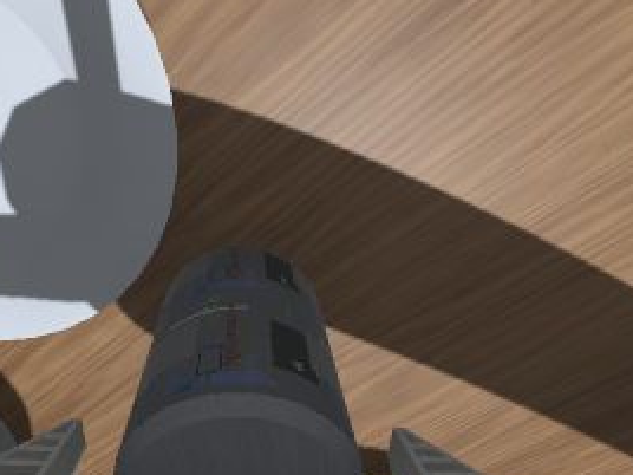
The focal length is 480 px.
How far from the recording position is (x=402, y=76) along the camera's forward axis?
202 millimetres

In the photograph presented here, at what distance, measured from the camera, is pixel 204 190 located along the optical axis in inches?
8.06

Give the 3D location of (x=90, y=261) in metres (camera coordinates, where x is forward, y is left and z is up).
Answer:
(0.195, 0.098, -0.010)

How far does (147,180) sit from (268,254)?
0.193 feet

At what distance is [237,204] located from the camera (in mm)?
209

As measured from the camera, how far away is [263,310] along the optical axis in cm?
16.1

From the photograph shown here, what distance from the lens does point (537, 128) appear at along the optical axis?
0.217 metres

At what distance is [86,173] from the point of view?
19.0 centimetres

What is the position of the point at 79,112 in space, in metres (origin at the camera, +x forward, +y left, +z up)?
(0.183, 0.093, 0.048)

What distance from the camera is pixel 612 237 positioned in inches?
9.45

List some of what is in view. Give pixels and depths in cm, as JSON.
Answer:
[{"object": "can", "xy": [239, 395], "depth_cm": 11.7}]

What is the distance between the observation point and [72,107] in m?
0.182
